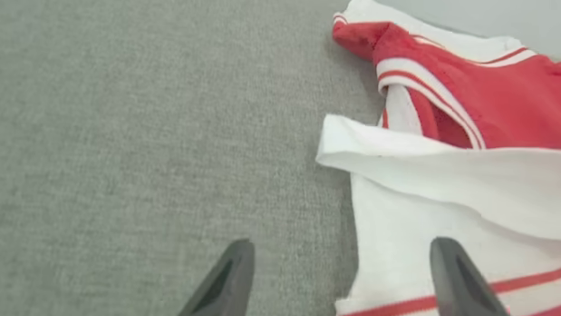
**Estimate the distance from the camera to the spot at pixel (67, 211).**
Roughly 149 millimeters

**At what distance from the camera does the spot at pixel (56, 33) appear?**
Roughly 228 millimeters

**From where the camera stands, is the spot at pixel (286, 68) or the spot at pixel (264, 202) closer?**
The spot at pixel (264, 202)

